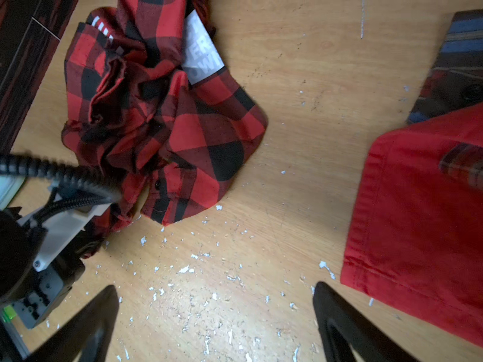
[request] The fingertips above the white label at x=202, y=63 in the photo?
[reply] no
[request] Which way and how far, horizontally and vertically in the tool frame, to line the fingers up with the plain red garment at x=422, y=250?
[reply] right by 16.8 cm and down by 3.3 cm
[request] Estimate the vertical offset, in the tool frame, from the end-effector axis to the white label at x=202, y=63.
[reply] up by 9.4 cm
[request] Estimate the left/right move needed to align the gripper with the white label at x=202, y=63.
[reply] left by 0.9 cm
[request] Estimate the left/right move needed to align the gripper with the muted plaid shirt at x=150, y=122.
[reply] left by 7.4 cm
